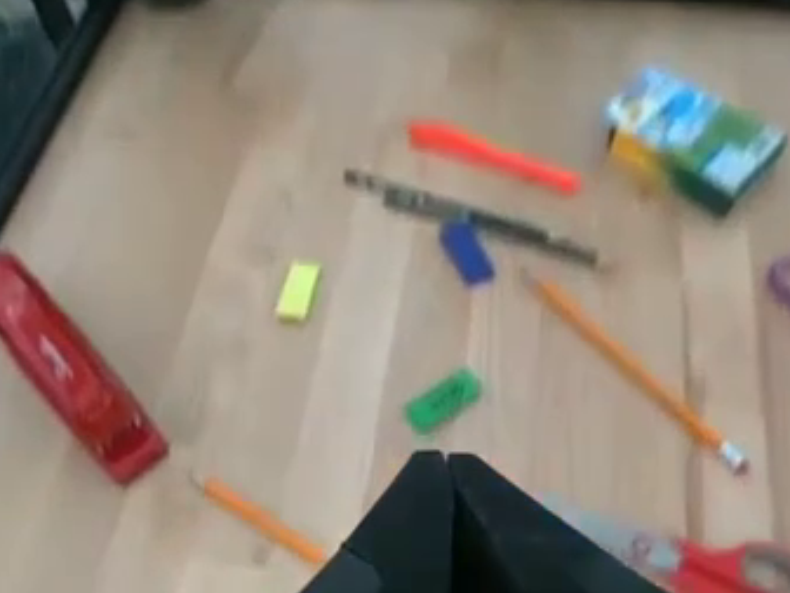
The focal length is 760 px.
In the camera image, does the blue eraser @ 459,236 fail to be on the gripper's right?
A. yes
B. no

B

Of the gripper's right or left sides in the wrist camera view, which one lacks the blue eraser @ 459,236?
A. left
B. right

A

